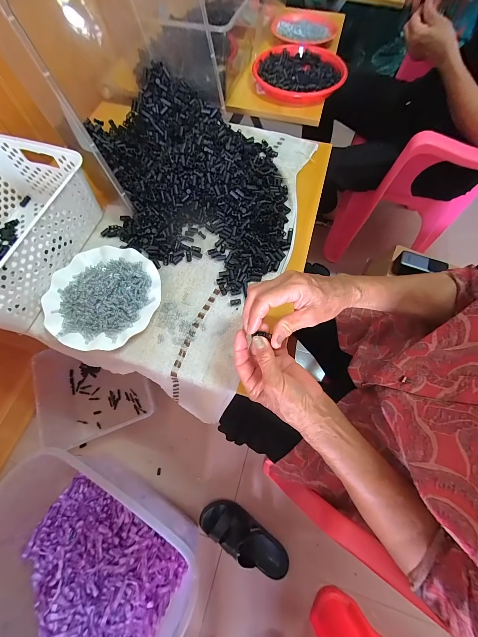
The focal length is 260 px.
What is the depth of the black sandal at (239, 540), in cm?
71.1
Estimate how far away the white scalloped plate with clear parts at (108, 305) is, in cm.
41.4
